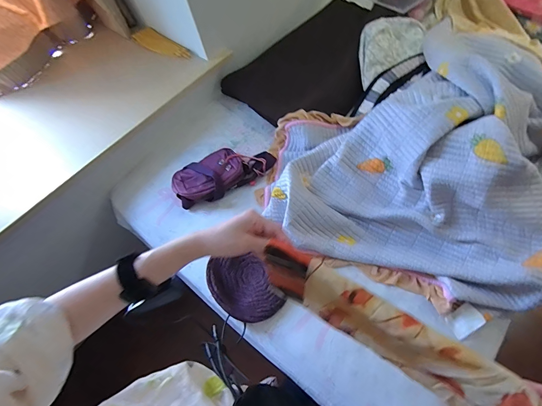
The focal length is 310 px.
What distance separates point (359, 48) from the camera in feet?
3.744

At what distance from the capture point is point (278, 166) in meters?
1.047

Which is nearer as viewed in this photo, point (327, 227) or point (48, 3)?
point (327, 227)

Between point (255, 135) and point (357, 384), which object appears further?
point (255, 135)

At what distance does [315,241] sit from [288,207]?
0.121m

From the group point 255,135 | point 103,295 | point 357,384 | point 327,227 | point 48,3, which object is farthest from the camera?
point 48,3

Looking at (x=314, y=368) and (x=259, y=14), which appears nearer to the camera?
(x=314, y=368)

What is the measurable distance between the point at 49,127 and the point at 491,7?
76.40 inches

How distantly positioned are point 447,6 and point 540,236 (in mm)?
1182

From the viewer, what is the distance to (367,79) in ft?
3.598

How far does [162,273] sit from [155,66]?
1198 millimetres

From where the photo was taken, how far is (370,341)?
1.525ft

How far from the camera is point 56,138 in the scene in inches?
54.22

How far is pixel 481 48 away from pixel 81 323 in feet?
4.000

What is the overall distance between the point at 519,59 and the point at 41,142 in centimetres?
176.4

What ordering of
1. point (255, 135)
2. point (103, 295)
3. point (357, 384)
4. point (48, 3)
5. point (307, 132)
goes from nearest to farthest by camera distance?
point (103, 295)
point (357, 384)
point (307, 132)
point (255, 135)
point (48, 3)

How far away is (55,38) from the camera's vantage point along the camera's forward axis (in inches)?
52.23

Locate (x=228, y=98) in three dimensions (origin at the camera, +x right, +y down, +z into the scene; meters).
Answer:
(-0.168, -0.423, 1.272)

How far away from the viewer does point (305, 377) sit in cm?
77.7

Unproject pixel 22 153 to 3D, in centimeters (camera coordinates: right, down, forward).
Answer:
(-100.5, -20.3, 135.1)

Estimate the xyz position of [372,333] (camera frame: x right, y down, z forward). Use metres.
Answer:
(0.152, 0.193, 0.456)

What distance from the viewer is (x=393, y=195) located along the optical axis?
2.903 ft

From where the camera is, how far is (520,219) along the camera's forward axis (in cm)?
72.7
